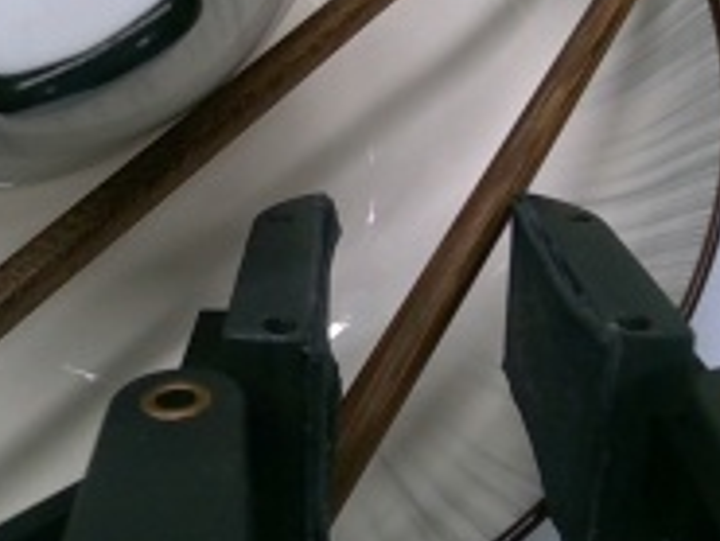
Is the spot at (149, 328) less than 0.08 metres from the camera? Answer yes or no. No.
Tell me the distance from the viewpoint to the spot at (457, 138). From where the picture was taken, the spot at (457, 138) is about 0.146 metres away.
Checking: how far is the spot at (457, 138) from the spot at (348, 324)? The spot at (348, 324) lies at a distance from the spot at (457, 138) of about 0.038 metres.
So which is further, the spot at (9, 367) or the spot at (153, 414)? Given the spot at (9, 367) and the spot at (153, 414), the farther one from the lens is the spot at (9, 367).
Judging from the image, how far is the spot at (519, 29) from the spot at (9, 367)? The distance separating the spot at (519, 29) and the spot at (9, 367) is roughly 0.105 metres.
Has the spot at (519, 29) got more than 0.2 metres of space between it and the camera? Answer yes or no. No.
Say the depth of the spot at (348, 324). The depth of the spot at (348, 324) is 0.134 metres.
